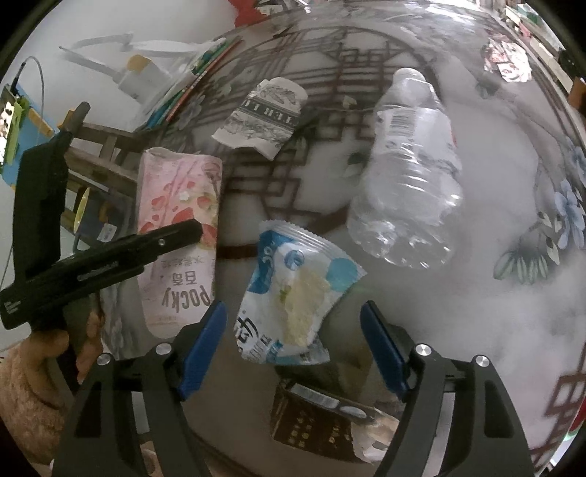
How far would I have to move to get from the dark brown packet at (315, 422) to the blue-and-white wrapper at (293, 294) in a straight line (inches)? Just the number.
3.5
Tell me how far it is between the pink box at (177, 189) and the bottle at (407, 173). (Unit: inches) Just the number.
6.7
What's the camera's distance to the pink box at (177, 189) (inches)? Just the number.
6.7
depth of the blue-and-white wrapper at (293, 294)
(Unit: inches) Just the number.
4.9
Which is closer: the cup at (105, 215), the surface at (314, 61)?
surface at (314, 61)
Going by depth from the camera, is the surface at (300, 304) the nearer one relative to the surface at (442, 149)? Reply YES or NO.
NO.
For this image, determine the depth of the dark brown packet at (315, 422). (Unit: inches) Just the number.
4.5
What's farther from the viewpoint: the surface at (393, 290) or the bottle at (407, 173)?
surface at (393, 290)
